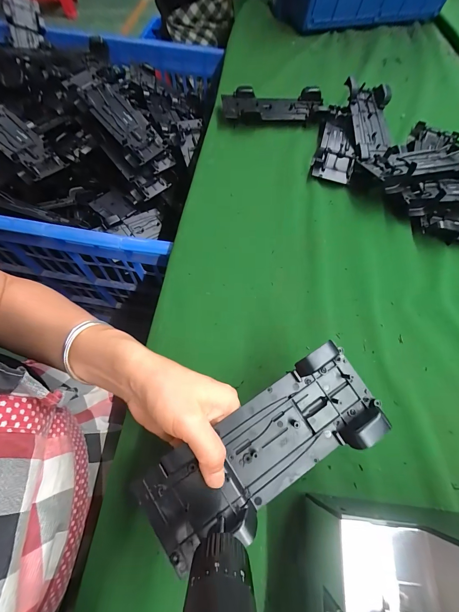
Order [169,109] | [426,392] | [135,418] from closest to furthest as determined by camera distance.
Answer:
[135,418]
[426,392]
[169,109]

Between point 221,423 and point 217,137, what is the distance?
462 millimetres

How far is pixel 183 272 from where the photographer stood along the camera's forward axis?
345 mm

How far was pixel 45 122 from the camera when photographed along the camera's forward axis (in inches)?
20.13

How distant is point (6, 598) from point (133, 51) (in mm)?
1052

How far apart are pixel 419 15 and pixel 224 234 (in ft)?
2.986

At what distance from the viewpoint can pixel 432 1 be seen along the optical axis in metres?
0.693

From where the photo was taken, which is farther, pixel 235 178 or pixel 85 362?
pixel 235 178

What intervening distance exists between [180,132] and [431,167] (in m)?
0.448

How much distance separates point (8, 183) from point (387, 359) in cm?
69.1

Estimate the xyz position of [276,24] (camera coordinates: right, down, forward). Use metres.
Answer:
(0.118, -0.703, 0.671)

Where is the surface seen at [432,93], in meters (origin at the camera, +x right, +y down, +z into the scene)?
(0.440, -0.461, 0.582)

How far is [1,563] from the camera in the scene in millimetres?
156

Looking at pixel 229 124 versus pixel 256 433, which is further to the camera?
pixel 229 124

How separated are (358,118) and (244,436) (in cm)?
54.5

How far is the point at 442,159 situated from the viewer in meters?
0.408

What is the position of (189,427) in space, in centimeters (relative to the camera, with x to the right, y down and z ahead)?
(-2.7, 8.4, 18.4)

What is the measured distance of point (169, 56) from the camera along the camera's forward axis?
720 millimetres

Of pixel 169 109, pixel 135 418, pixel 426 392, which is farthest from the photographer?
pixel 169 109

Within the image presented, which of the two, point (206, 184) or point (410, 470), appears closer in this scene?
point (410, 470)

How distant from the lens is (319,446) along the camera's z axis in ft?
0.703

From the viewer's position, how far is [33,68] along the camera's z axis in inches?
26.09

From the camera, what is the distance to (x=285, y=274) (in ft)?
1.172
